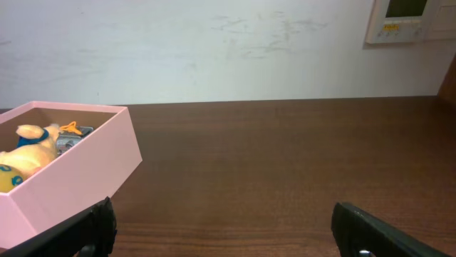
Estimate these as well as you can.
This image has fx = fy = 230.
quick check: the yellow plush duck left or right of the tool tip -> Left.
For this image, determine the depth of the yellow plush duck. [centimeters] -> 33 cm.
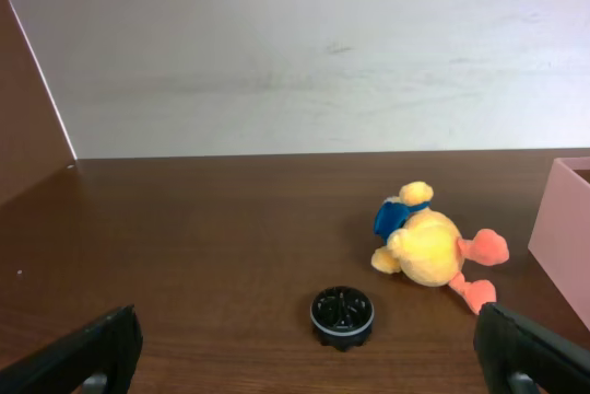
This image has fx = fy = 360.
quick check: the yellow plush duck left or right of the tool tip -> Right.
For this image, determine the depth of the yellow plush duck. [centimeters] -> 31 cm.
